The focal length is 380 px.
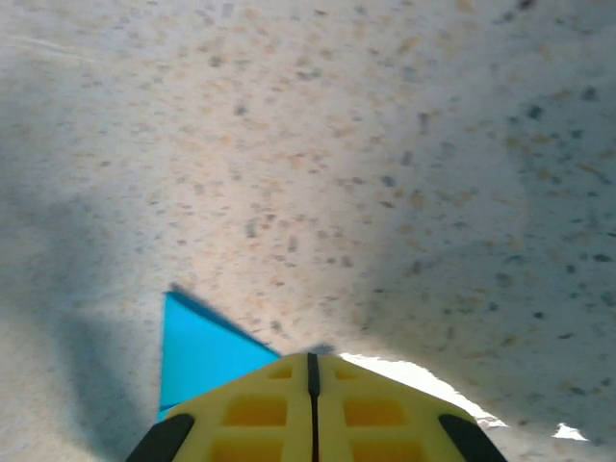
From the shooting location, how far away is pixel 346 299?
0.105 metres

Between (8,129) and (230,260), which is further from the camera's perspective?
(8,129)

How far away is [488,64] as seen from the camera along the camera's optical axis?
7.6 centimetres

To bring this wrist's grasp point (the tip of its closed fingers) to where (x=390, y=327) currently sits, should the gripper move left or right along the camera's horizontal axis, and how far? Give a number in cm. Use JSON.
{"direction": "right", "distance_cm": 2.0}

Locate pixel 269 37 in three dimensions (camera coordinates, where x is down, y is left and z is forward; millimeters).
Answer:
(-54, 11, 103)

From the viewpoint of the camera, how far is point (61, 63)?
0.526ft

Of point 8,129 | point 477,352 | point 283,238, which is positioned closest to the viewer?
point 477,352

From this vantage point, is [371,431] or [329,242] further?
[329,242]

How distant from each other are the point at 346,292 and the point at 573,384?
0.054 meters

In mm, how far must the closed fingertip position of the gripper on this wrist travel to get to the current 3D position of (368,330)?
20

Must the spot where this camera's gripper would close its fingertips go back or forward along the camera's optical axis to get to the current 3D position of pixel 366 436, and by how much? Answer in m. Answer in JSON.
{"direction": "back", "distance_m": 0.036}

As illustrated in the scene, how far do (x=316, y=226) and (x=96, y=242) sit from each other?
119mm

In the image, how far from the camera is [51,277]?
0.205 m

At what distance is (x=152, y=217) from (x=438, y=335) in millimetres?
111

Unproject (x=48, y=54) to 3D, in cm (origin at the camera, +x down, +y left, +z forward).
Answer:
(-8.0, 11.5, 16.5)

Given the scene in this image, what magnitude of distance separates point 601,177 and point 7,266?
299 millimetres

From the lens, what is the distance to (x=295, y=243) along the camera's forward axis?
0.111 m

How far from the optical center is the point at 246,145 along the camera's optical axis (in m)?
0.114

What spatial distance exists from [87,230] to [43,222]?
44 millimetres

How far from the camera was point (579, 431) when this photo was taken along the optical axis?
0.079 meters

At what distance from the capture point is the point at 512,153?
3.02 inches

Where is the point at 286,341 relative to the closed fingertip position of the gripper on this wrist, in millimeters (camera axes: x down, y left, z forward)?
(-1, 9, 27)

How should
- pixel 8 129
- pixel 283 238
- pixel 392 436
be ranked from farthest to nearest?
pixel 8 129, pixel 283 238, pixel 392 436

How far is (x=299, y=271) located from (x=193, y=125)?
0.197ft

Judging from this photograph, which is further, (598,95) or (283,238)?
(283,238)

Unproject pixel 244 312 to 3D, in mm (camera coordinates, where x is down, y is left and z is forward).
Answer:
(26, 22, 127)

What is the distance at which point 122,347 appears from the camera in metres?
0.177
